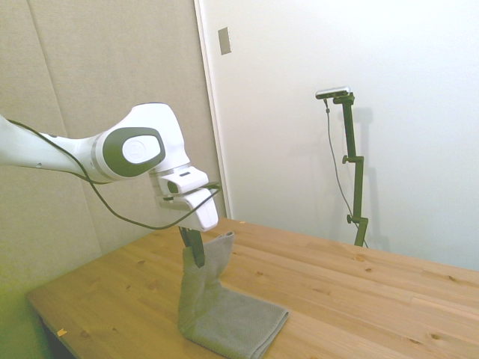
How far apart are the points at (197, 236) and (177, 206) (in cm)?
7.6
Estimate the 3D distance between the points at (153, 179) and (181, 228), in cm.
12.6
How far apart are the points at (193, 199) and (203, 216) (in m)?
0.036
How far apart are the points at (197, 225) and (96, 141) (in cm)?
22.6
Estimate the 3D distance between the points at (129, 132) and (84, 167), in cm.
12.8
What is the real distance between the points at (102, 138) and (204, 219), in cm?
21.8
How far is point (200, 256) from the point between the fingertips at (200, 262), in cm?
1.9
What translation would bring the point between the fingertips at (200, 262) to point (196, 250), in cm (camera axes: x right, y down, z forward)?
-0.5, -3.1, -2.1
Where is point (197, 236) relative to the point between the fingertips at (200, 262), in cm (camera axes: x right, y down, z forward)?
-0.3, -6.0, -2.5
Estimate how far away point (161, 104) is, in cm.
55.5
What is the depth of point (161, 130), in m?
0.546
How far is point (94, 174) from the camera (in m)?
0.537
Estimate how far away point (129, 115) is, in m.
0.530
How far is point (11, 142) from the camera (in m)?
0.448
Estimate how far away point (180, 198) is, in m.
0.547
